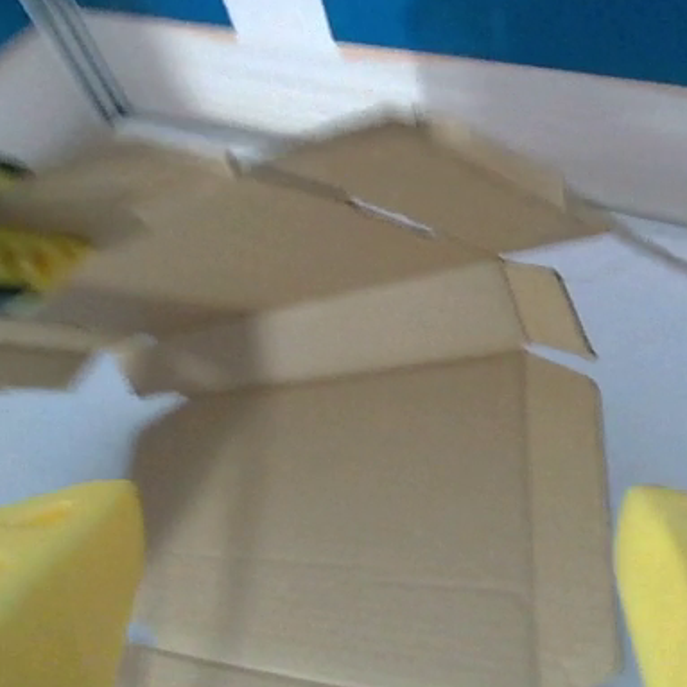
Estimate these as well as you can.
Query: Checking: how far is the box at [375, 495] from my camera right now in metres?
Result: 0.377
